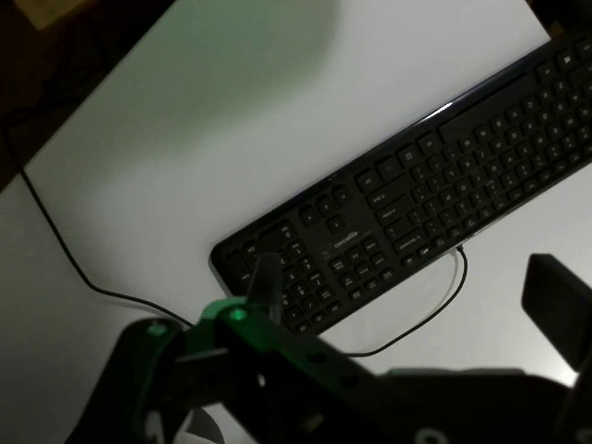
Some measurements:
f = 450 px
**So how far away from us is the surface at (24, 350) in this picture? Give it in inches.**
About 17.5 inches.

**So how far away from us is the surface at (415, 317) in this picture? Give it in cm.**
It's roughly 50.8 centimetres from the lens.

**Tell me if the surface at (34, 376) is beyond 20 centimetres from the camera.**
Yes.

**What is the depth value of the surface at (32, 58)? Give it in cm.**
Maybe 112.2 centimetres.

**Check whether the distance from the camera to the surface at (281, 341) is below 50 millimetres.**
No.

